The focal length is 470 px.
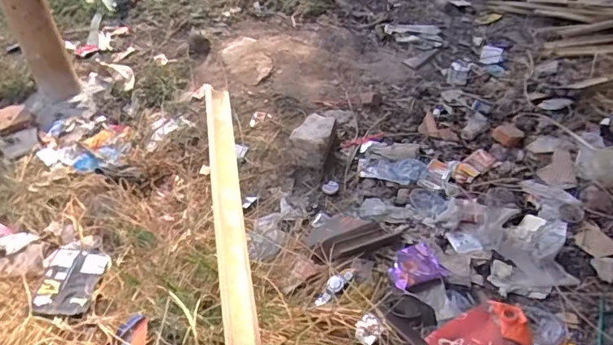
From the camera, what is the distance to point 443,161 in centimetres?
129.3

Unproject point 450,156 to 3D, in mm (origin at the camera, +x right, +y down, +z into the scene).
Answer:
(402, -44, 1307)

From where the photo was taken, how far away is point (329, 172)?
1245mm

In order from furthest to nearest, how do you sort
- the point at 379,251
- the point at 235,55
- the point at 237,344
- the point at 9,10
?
the point at 235,55
the point at 9,10
the point at 379,251
the point at 237,344

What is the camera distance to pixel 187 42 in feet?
5.05

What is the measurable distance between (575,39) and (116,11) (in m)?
1.69

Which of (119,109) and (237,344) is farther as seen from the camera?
(119,109)

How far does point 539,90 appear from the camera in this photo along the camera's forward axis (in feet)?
4.69

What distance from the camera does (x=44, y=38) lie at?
4.199 feet

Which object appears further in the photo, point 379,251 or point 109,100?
point 109,100

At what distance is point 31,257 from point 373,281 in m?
0.73

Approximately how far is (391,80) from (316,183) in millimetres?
519

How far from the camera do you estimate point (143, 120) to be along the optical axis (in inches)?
52.66

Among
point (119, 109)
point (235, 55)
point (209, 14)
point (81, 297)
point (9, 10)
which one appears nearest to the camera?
point (81, 297)

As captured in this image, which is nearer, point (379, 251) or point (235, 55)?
point (379, 251)

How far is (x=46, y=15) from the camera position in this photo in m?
1.26

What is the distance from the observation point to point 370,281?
3.210 feet

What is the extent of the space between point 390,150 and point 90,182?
78.4 cm

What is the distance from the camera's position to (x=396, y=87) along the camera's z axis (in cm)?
150.7

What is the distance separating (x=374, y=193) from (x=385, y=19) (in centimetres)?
83.8

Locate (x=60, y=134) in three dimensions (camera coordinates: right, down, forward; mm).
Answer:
(-682, -105, 1299)

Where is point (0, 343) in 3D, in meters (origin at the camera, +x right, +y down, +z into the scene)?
(-0.563, 0.316, 0.862)

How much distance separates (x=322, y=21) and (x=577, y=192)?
1042 millimetres
